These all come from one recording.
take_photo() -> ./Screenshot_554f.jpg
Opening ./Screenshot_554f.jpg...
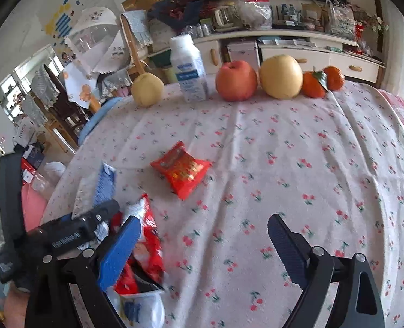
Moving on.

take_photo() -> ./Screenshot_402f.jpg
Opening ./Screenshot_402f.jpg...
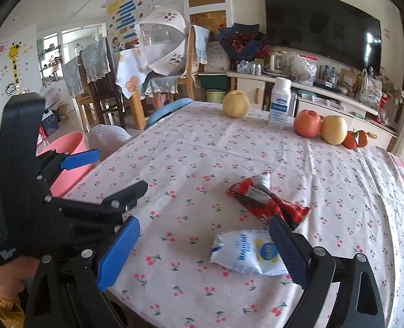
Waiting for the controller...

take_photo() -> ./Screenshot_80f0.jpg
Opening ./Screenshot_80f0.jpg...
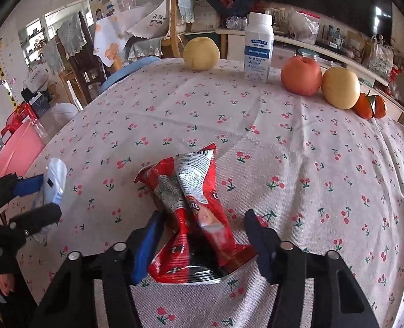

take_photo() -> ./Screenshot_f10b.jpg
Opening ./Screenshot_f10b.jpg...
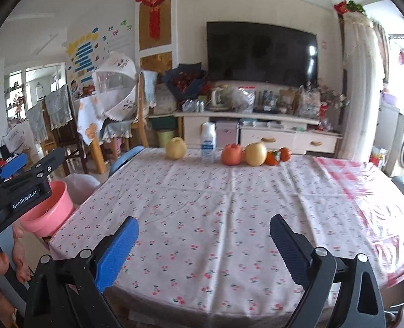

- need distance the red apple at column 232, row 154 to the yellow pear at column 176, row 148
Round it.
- 20 centimetres
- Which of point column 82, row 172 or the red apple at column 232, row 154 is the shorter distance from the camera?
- the red apple at column 232, row 154
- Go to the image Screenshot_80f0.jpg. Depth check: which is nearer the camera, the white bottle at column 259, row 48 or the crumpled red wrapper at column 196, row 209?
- the crumpled red wrapper
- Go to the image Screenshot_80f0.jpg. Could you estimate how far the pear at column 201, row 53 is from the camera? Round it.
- 28 centimetres
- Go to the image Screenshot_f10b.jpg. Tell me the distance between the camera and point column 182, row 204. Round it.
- 40 centimetres
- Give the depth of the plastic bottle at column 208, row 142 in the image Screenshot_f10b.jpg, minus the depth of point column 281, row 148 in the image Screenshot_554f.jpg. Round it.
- 37 centimetres
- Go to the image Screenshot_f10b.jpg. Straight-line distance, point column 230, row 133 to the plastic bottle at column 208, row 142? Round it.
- 103 centimetres
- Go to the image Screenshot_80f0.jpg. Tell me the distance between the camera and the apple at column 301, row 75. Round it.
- 21 centimetres
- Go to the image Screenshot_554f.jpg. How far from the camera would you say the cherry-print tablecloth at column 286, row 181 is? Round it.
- 16 centimetres
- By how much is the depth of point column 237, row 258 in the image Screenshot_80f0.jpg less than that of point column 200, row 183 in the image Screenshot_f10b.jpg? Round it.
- 40 centimetres
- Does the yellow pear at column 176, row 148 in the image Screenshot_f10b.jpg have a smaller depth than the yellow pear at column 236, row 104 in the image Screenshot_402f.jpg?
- nope
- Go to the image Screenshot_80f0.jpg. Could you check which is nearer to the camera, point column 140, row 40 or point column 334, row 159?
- point column 334, row 159
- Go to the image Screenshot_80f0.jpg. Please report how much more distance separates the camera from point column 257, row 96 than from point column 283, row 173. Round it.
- 9 centimetres
